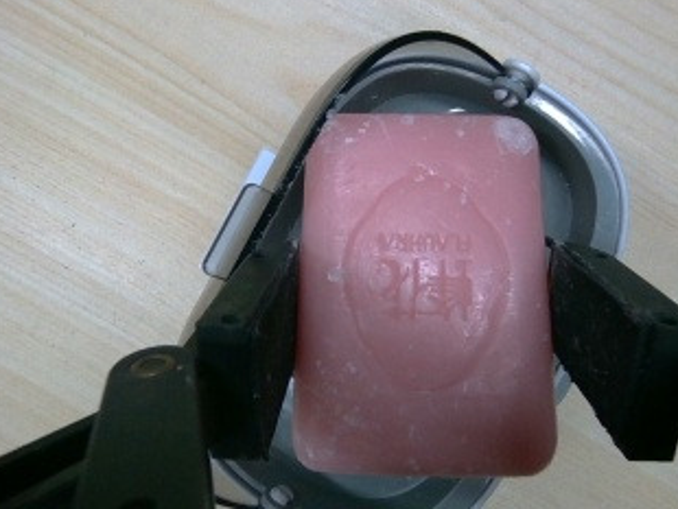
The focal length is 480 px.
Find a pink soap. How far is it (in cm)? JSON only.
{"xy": [425, 352], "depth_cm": 8.1}
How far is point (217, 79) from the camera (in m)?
0.161
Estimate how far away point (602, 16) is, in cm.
16.3
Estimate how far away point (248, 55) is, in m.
0.161
